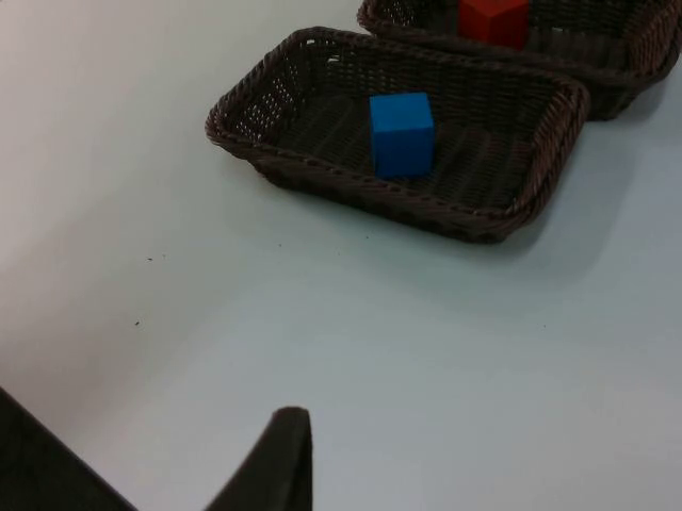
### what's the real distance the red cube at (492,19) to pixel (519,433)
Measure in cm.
40.1 centimeters

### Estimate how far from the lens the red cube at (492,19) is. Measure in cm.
61.9 centimeters

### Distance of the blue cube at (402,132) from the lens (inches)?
20.7 inches

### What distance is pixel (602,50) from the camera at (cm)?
66.3 centimeters

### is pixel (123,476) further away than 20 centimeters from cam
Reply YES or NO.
YES

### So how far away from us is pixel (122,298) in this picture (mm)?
513 millimeters

